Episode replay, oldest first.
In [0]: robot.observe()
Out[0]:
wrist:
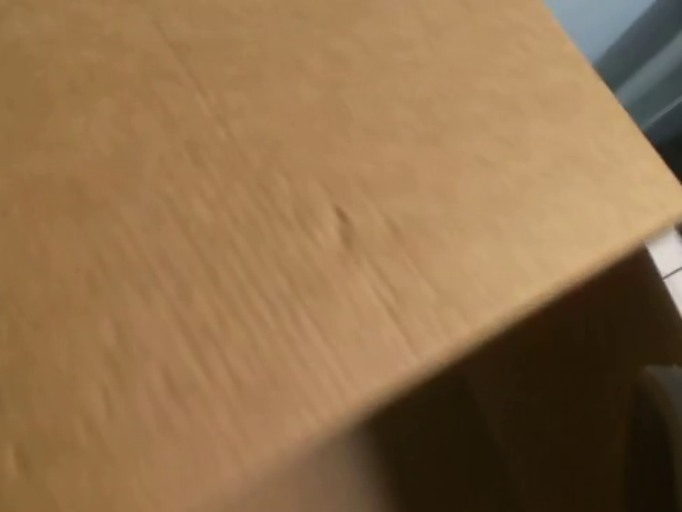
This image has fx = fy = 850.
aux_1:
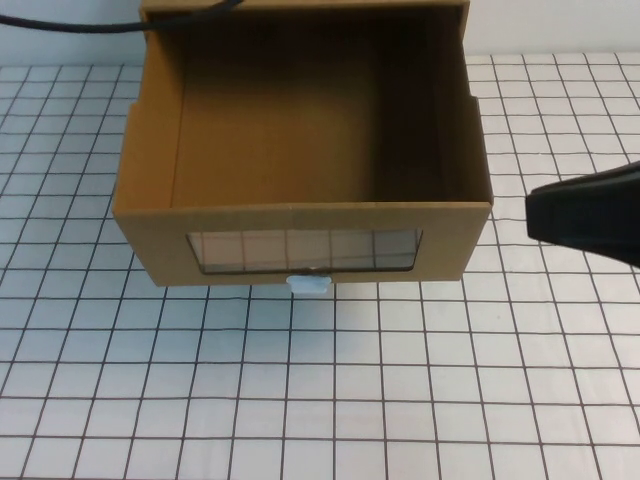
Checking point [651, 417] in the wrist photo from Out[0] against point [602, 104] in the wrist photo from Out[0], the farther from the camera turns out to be point [602, 104] in the wrist photo from Out[0].
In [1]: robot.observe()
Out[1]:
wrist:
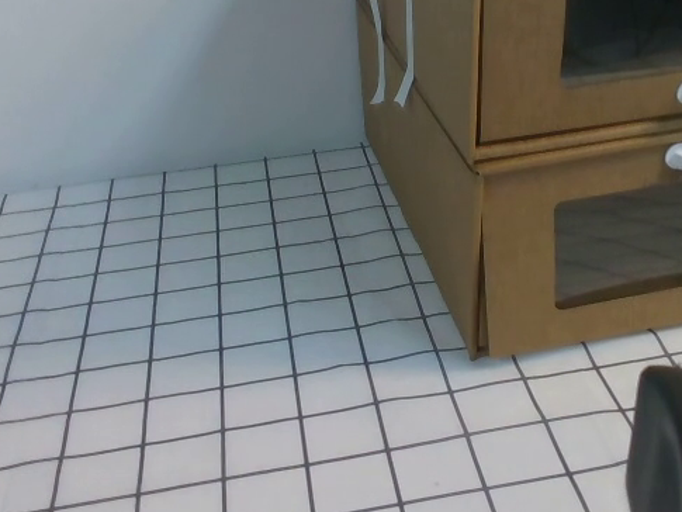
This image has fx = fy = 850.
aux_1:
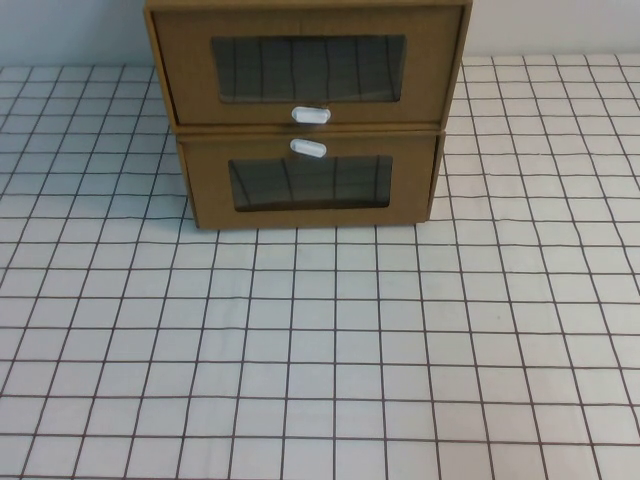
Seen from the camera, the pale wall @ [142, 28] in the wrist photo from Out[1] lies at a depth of 0.741 metres.
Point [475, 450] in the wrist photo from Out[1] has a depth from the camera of 0.484 metres.
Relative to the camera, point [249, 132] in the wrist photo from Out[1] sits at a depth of 0.802 metres.
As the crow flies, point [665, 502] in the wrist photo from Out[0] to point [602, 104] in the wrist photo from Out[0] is 0.213 metres.
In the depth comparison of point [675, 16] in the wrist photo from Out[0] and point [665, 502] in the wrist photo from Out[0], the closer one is point [665, 502] in the wrist photo from Out[0].
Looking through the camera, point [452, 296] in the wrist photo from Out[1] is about 0.575 metres away.
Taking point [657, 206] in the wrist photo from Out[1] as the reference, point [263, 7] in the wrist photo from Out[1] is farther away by 0.238 metres.
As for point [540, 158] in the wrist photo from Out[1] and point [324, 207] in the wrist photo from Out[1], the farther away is point [324, 207] in the wrist photo from Out[1].
